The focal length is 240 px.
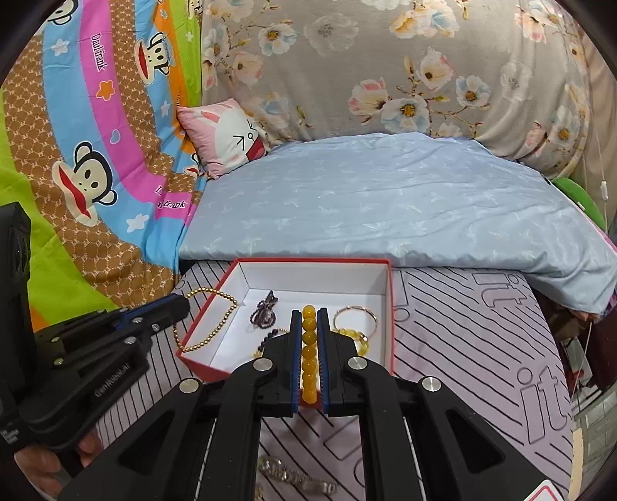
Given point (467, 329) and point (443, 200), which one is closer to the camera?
point (467, 329)

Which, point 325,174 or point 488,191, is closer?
point 488,191

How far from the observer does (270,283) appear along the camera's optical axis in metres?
0.379

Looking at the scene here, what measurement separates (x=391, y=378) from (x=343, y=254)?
31.8cm

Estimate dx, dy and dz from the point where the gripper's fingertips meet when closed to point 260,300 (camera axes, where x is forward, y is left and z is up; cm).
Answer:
(24.3, 7.9, -2.9)

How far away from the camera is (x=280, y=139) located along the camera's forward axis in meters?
1.067

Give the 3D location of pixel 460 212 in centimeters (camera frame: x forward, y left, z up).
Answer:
(43.1, -32.1, 10.1)

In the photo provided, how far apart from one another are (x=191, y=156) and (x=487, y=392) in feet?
3.376

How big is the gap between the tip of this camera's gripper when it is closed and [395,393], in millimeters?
71

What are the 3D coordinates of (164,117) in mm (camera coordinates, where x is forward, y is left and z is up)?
(613, 507, 498)

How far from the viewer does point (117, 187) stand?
45.1 cm

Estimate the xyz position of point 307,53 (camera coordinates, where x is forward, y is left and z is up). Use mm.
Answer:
(714, 9, 849)

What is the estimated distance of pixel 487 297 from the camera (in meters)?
0.290

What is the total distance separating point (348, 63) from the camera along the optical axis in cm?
72.3

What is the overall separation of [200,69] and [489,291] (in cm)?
124.1

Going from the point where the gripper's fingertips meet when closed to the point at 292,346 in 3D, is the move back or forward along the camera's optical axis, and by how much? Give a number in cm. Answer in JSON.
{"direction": "back", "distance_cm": 3.9}

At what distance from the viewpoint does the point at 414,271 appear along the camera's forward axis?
36.4cm

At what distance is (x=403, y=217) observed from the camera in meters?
0.440

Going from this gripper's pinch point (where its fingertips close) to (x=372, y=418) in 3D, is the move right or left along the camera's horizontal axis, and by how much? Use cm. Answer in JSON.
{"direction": "right", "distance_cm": 1.6}

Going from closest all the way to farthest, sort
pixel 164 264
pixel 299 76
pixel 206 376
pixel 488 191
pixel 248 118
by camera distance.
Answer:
pixel 206 376
pixel 164 264
pixel 488 191
pixel 299 76
pixel 248 118

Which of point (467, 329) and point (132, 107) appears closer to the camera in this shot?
point (467, 329)

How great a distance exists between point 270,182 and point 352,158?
1.041ft

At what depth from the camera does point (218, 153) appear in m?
0.827

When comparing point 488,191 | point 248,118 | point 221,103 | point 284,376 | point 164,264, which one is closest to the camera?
point 284,376

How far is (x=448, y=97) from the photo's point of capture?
0.714 metres

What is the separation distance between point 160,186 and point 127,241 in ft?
0.713

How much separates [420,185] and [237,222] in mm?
464
